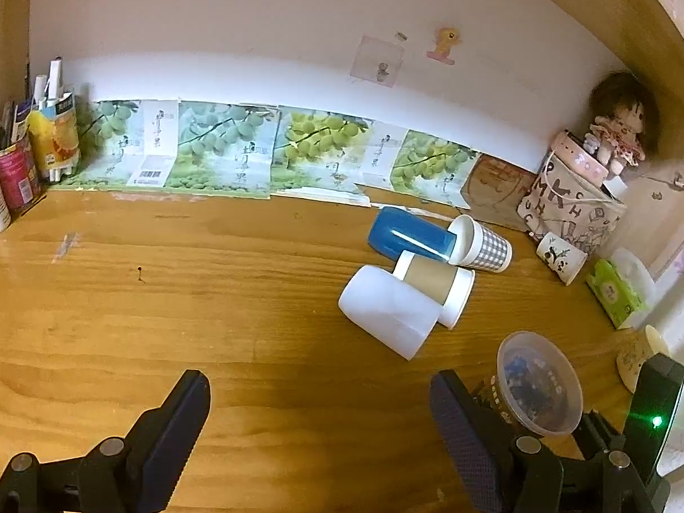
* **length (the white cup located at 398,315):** 8.7 cm
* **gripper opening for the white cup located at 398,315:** 5.8 cm
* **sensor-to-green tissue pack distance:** 48.3 cm
